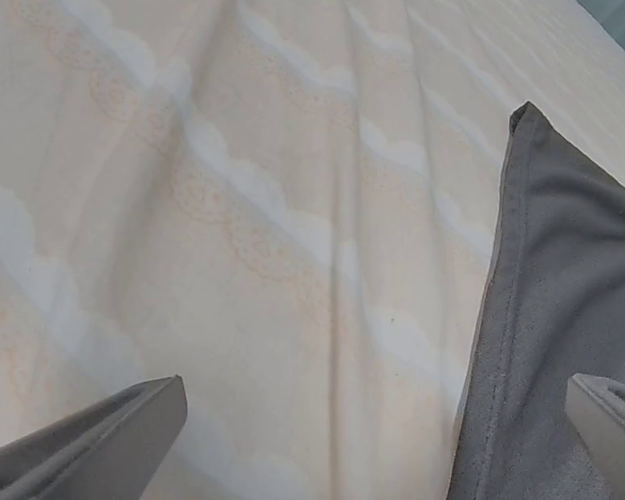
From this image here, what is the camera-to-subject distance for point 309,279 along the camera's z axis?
145 millimetres

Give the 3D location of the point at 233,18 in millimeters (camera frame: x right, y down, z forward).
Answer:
(-42, -112, 186)

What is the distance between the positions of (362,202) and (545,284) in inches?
4.30

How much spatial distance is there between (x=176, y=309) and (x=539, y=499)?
150 mm

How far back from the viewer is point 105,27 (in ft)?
0.49

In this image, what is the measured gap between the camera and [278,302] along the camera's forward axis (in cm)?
13.7

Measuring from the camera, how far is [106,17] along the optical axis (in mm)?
151

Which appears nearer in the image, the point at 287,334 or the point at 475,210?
the point at 287,334

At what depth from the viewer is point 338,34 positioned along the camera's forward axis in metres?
0.22

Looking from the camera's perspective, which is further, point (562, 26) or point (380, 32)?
point (562, 26)

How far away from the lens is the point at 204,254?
0.13 m

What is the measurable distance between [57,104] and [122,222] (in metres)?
0.05

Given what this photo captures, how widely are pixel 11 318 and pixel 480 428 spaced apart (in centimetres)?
15.4

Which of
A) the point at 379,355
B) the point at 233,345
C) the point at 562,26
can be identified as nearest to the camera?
the point at 233,345

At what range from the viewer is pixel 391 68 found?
22.6cm

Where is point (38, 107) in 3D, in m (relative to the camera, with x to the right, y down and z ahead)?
(-0.093, -0.044, 0.123)

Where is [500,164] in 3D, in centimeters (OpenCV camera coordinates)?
(11.7, -5.2, 23.9)

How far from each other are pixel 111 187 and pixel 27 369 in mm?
58

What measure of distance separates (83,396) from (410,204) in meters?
0.14

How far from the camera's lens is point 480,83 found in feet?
0.92

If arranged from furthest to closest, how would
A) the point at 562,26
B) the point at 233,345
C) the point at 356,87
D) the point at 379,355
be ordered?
the point at 562,26, the point at 356,87, the point at 379,355, the point at 233,345

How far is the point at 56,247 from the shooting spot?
0.11 m

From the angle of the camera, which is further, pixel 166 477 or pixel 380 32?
pixel 380 32
